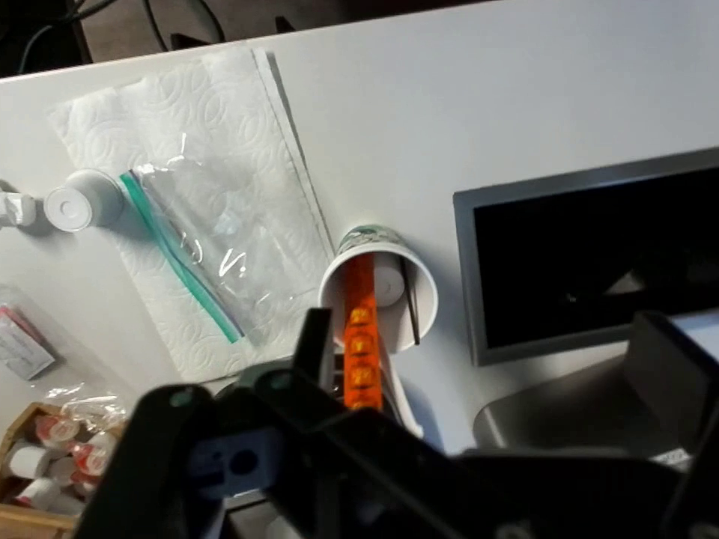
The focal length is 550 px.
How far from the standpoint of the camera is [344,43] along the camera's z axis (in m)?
0.45

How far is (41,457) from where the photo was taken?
0.51 m

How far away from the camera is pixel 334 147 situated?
47.8 centimetres

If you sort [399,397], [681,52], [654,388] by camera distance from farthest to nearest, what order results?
[681,52], [399,397], [654,388]

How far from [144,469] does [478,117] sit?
0.44m

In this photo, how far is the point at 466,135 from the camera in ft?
1.56

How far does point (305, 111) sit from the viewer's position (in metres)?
0.47

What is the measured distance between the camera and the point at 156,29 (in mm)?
1285

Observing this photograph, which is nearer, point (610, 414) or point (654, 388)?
point (654, 388)

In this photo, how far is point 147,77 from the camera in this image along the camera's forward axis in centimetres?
45.6

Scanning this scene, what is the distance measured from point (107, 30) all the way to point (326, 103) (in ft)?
3.57

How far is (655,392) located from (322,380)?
0.09 metres

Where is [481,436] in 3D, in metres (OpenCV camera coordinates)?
(0.129, 0.176, 0.575)

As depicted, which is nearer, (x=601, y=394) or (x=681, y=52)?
(x=681, y=52)

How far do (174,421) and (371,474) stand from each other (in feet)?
0.13

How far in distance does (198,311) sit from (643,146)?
429 millimetres

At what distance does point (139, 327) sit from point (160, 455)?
46.0 centimetres

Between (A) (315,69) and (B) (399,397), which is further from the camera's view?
(A) (315,69)

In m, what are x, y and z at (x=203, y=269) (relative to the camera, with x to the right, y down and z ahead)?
(-0.139, 0.000, 0.495)

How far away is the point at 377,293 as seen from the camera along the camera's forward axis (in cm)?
48.2

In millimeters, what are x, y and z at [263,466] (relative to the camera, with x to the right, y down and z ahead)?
(-20, 42, 117)

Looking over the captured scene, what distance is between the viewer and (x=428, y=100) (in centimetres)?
46.7

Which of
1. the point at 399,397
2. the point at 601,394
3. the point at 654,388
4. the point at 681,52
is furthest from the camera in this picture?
the point at 601,394
